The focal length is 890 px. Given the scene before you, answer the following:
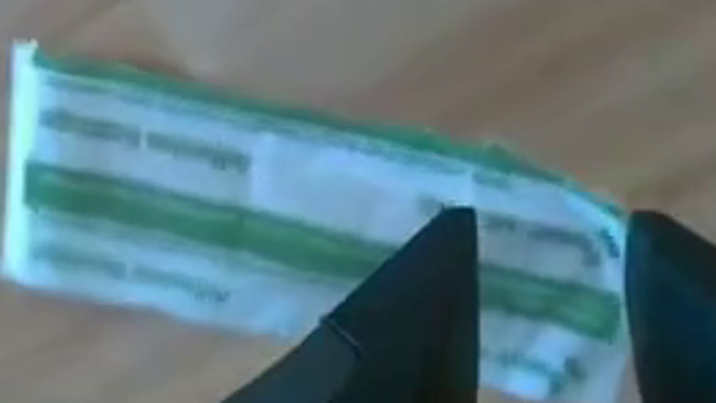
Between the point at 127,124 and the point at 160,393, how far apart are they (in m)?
0.041

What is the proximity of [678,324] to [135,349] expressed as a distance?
0.081 metres

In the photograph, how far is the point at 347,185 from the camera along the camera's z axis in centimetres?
11.8

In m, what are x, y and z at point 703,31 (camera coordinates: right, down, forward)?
(0.041, -0.020, 0.100)

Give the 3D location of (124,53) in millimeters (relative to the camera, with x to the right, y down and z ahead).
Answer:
(-30, -19, 118)

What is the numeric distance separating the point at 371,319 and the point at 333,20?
0.047 meters

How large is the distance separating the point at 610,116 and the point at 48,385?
9.1 cm

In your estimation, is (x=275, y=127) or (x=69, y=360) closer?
(x=275, y=127)

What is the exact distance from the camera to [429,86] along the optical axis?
11.0 cm

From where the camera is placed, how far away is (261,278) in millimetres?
126

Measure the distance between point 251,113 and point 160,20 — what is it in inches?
0.64

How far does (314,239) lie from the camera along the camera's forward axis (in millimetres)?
122

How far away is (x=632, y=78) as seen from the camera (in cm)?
10.4

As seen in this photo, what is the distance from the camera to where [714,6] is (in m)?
0.099

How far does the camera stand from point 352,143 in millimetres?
116

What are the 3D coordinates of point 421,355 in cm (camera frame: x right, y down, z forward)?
(0.5, 1.2, 6.9)

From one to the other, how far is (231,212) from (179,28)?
0.025 metres

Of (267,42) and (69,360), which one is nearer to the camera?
(267,42)

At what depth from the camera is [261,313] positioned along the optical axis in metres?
0.128

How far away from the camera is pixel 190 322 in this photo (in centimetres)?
13.1
